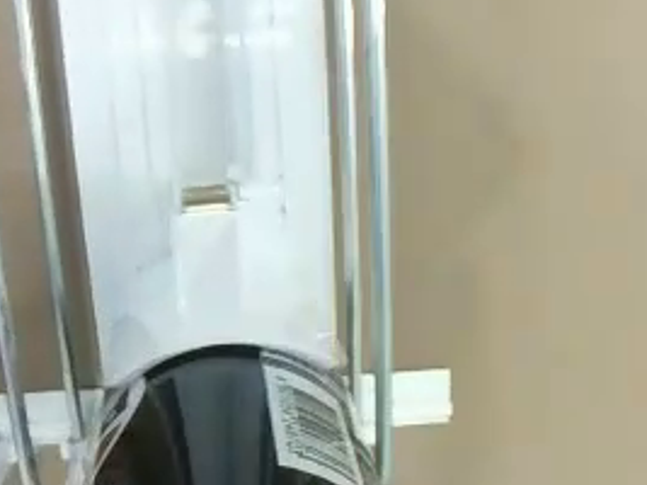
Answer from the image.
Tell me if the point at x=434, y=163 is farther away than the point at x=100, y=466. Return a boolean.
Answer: True
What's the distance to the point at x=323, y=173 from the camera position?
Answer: Roughly 22 cm.
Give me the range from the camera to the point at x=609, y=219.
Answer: Roughly 24 cm.
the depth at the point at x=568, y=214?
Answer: Roughly 24 cm.
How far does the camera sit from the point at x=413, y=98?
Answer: Roughly 23 cm.
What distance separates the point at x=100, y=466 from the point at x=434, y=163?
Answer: Roughly 13 cm.
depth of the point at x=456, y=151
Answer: Roughly 23 cm.
